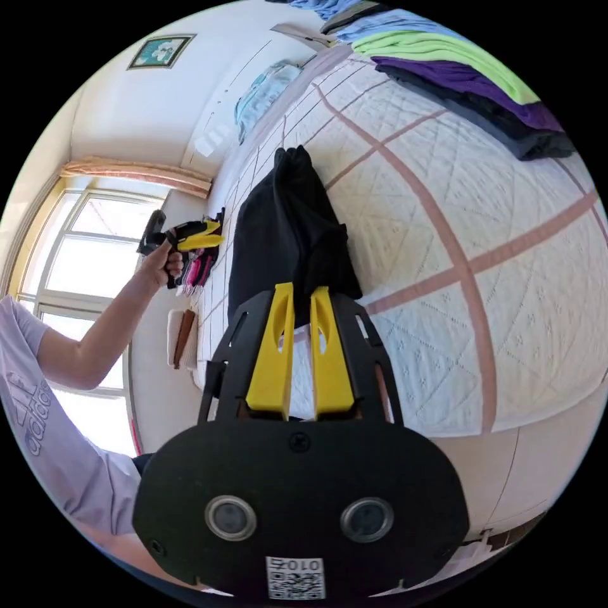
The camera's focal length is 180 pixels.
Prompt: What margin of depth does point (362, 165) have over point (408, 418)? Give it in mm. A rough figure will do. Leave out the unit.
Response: 42

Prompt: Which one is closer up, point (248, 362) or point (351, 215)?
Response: point (248, 362)

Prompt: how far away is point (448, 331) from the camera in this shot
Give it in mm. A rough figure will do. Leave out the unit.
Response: 100

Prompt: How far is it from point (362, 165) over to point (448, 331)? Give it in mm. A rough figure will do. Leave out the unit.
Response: 200

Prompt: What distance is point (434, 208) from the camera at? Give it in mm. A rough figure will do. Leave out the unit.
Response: 104

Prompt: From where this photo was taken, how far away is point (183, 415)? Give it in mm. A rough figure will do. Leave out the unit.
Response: 924

